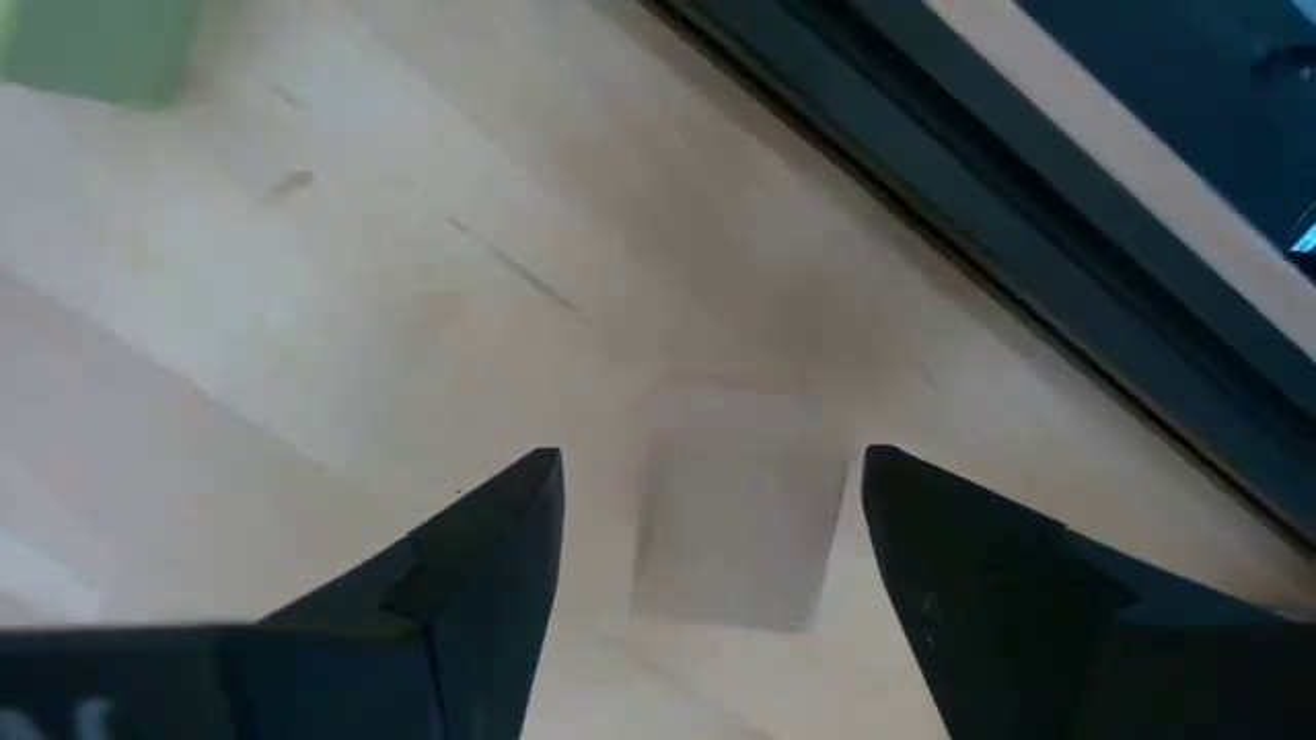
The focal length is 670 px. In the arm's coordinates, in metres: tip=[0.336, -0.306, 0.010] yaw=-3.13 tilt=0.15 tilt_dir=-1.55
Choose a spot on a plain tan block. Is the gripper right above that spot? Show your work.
Plain tan block: pixel (743, 506)
Spot straight below the gripper: (713, 455)
Error right in the image ≈ 0.006 m
Error up in the image ≈ -0.011 m
Image right, in the arm's axes = (cos(yaw), sin(yaw)) = (cos(-3.13), sin(-3.13)) = (-1.000, -0.012)
Image up, in the arm's axes = (-sin(yaw), cos(yaw)) = (0.012, -1.000)
Move = error right × image right + error up × image up = 0.006 × (-1.000, -0.012) + (-0.011) × (0.012, -1.000) = (-0.006, 0.011) m
New position = tip + move = (0.336, -0.306) + (-0.006, 0.011) = (0.330, -0.295) m
Distance to move = √((-0.006)² + 0.011²) = 0.013 m
Lined up (within 0.02 m)? 0.013 < 0.02, so yes
